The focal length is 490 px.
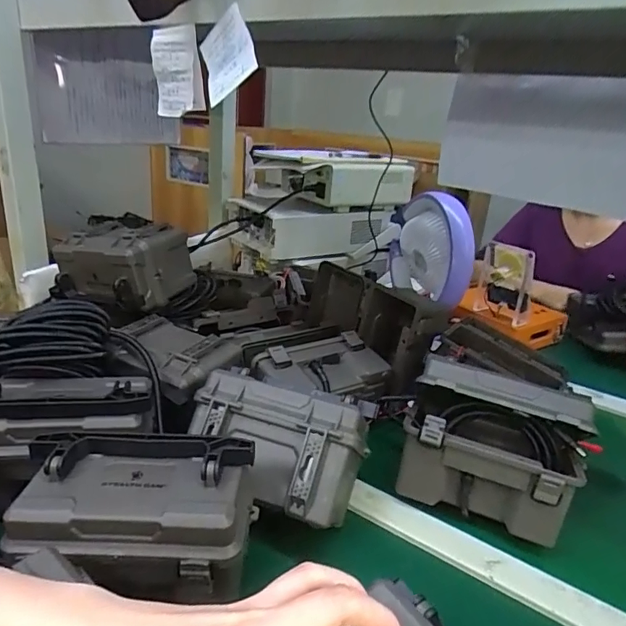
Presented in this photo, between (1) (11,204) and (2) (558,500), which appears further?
(1) (11,204)

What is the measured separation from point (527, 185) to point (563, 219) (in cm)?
42.7

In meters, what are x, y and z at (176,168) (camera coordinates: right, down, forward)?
(-0.698, -0.739, 2.495)

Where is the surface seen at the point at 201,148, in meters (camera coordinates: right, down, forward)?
(-0.515, -0.758, 2.246)

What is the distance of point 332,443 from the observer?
0.443 m

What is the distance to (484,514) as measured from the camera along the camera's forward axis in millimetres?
502

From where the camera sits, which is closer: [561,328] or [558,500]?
[558,500]

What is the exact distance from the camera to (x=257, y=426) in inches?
18.40

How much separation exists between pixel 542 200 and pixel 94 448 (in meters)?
0.754

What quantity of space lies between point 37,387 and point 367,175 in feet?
2.459

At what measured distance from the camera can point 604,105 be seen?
0.696 meters

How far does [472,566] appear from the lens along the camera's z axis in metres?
0.460

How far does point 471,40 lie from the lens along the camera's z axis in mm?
662

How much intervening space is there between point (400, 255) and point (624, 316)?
1.425ft

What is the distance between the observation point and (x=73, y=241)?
68.7 centimetres

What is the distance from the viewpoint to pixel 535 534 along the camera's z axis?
475 millimetres

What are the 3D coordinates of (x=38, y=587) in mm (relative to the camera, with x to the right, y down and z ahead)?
(-135, 135, 240)

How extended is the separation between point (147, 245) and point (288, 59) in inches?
17.72

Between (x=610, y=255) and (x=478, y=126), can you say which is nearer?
(x=478, y=126)

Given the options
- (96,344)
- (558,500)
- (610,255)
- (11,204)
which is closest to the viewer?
(558,500)

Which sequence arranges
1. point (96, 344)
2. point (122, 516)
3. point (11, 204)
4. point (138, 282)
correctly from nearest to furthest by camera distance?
point (122, 516) < point (96, 344) < point (138, 282) < point (11, 204)

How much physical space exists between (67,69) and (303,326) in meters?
0.837

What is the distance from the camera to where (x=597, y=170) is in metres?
0.756
